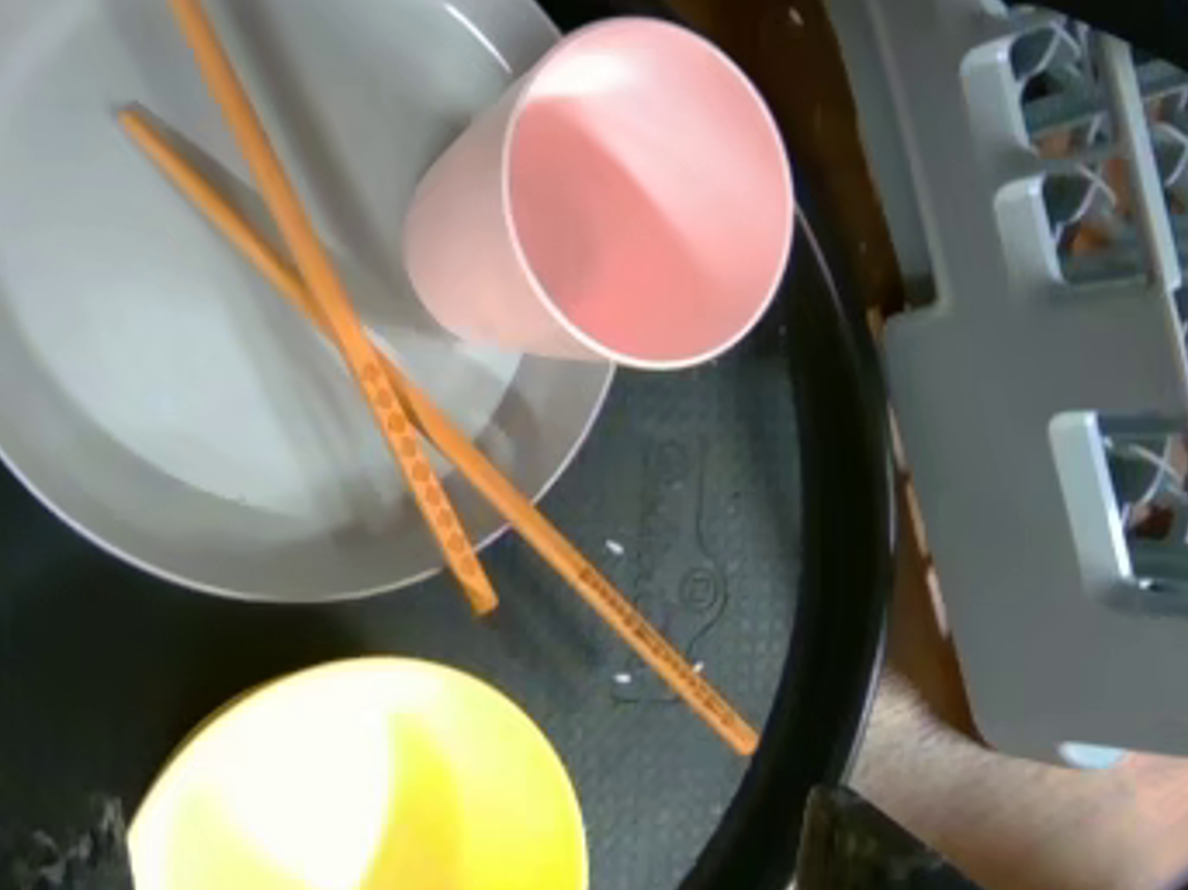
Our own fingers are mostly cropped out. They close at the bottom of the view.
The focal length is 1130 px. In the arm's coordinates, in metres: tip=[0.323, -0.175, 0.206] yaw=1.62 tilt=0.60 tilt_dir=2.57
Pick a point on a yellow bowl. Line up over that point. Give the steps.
Yellow bowl: pixel (358, 832)
Going straight down, the gripper lands at: (162, 596)
Offset right in the picture ≈ 0.054 m
Offset up in the picture ≈ -0.068 m
Picture right, in the arm's axes = (cos(yaw), sin(yaw)) = (cos(1.62), sin(1.62)) = (-0.049, 0.999)
Picture up, in the arm's axes = (-sin(yaw), cos(yaw)) = (-0.999, -0.049)
Move = offset right · picture right + offset up · picture up = 0.054 · (-0.049, 0.999) + (-0.068) · (-0.999, -0.049) = (0.065, 0.057) m
New position = tip + move = (0.323, -0.175) + (0.065, 0.057) = (0.388, -0.118) m
Distance to move = √(0.065² + 0.057²) = 0.086 m
Already lined up (within 0.02 m)? 0.086 ≥ 0.02, so no
